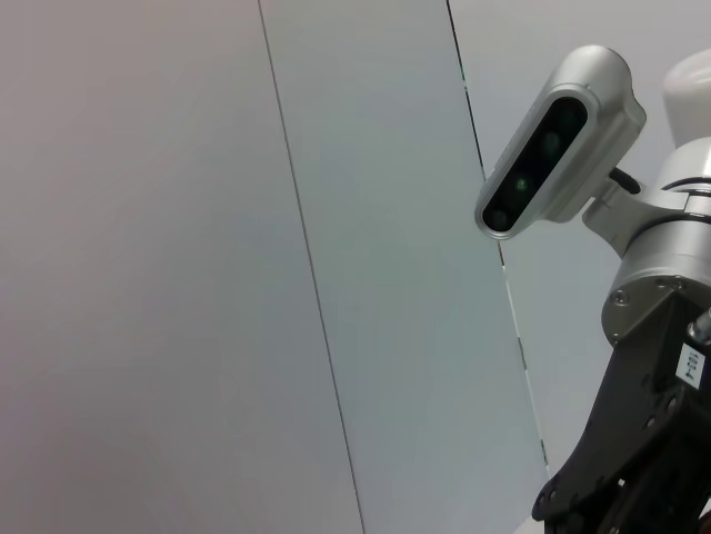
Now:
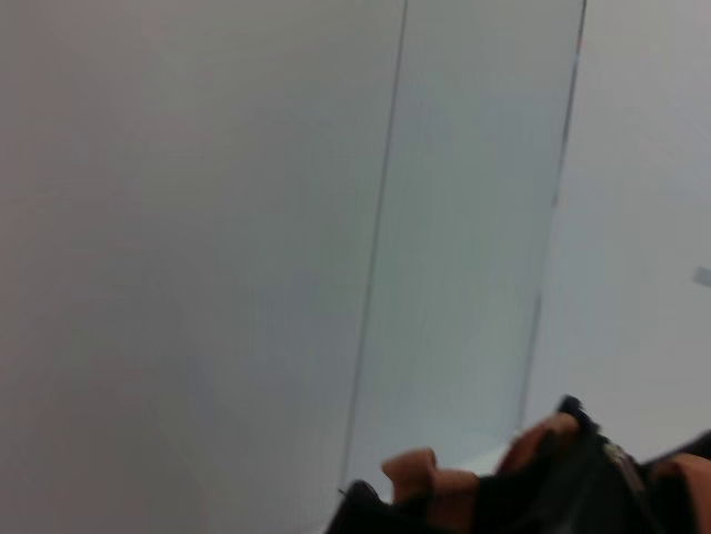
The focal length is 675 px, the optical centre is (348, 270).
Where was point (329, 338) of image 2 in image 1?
[312, 458]
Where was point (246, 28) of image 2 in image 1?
[128, 190]
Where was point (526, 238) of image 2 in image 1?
[481, 287]
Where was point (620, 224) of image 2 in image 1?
[565, 244]
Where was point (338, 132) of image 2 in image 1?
[255, 254]
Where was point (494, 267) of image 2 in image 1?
[460, 325]
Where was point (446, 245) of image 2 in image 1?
[403, 321]
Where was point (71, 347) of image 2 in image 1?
out of view
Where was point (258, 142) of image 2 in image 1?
[174, 292]
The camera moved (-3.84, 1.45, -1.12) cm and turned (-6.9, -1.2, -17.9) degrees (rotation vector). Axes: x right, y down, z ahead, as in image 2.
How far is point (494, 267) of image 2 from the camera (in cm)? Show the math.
In image 1: (460, 325)
Lens distortion: small
Without the rotation = (460, 325) rotated by (6.9, 1.2, 17.9) degrees = (464, 279)
Disparity in x = 464 - 494 = -30 px
Pixels from centre = 464 - 348 = 116 px
Depth = (focal length × move right - pixels from centre × move ahead) / disparity = (675 × (-3.84) - 116 × (-1.12)) / (-30) = (-2592 - (-129.92)) / (-30) = -2462.08 / (-30) = 82.1 cm
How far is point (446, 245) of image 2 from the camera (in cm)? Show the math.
In image 1: (403, 321)
Lens distortion: small
Without the rotation = (403, 321) rotated by (6.9, 1.2, 17.9) degrees = (411, 258)
Disparity in x = 411 - 446 = -35 px
Pixels from centre = 411 - 348 = 63 px
Depth = (focal length × move right - pixels from centre × move ahead) / disparity = (675 × (-3.84) - 63 × (-1.12)) / (-35) = (-2592 - (-70.56)) / (-35) = -2521.44 / (-35) = 72.0 cm
